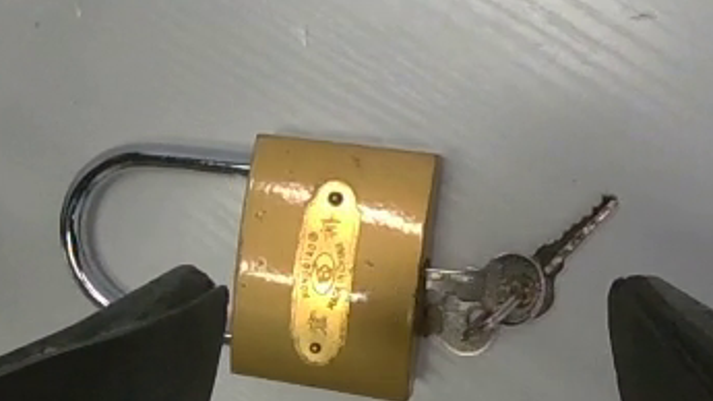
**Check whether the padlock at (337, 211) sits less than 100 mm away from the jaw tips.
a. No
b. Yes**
b

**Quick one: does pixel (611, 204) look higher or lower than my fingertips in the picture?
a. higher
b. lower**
a

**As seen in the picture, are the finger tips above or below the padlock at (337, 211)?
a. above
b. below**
b

